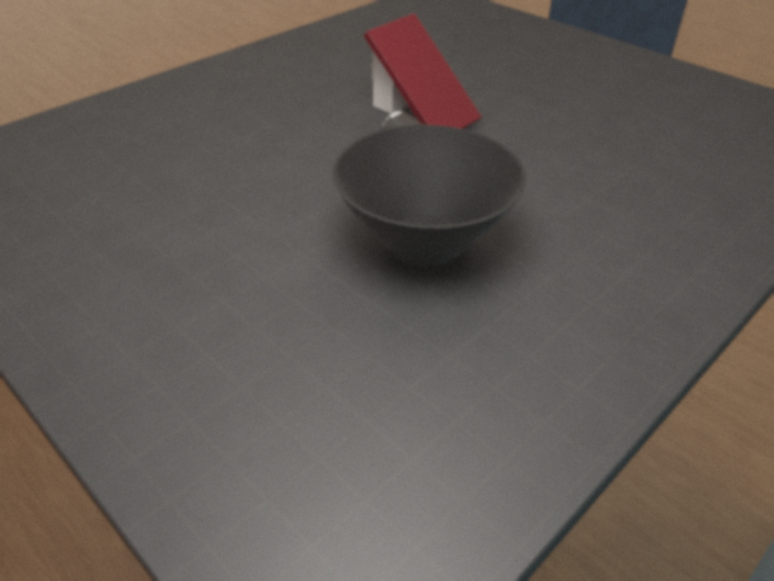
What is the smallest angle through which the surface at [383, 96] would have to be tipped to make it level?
90°
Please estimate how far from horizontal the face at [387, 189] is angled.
56°
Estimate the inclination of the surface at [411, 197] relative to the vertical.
35°
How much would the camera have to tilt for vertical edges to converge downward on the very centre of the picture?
48°
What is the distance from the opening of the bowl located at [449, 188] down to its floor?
3.7in
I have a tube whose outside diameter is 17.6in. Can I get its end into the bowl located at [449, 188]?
no
